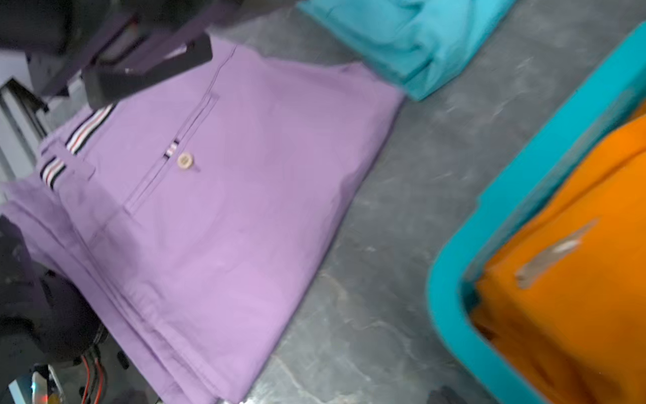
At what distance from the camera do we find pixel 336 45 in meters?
0.353

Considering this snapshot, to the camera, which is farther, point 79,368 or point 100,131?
point 100,131

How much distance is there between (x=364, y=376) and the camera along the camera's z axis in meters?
0.249

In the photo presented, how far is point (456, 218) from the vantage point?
287mm

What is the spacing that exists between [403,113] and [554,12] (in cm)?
16.5

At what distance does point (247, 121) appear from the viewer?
326mm

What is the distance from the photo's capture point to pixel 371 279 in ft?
0.898

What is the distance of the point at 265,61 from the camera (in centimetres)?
35.0

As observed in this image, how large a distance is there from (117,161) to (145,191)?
5.2 centimetres

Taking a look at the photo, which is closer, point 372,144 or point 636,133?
point 636,133

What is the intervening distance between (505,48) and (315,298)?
27.2 cm

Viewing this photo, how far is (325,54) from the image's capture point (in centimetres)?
35.1

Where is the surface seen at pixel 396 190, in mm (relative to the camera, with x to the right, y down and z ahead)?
(60, -8, 297)

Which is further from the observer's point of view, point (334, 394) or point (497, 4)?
point (497, 4)

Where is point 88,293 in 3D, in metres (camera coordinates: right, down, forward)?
(-0.203, 0.074, 0.265)

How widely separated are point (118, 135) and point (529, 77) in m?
0.392

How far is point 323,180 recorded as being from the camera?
300mm

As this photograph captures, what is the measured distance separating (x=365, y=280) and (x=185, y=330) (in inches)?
5.87

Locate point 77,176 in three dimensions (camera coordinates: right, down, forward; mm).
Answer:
(-252, -24, 319)

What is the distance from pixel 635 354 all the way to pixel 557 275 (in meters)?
0.048

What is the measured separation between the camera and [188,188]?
0.996ft
